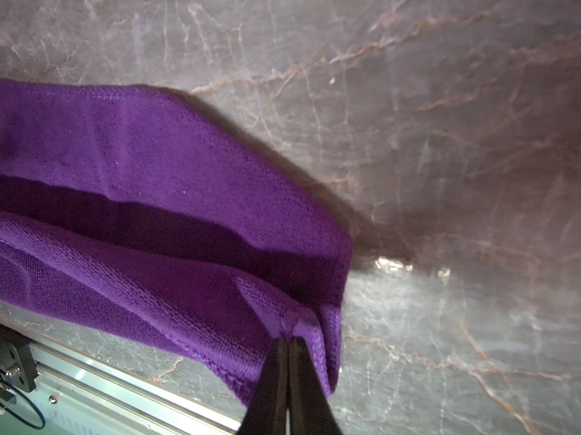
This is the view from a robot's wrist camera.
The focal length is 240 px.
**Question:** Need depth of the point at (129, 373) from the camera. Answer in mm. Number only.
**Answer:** 218

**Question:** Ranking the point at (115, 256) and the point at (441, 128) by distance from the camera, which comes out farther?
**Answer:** point at (115, 256)

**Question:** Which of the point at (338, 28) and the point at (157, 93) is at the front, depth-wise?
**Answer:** point at (338, 28)

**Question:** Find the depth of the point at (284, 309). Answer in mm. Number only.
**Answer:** 109

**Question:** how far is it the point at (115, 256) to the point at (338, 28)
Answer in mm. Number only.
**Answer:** 145

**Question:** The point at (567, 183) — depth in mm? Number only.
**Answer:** 96

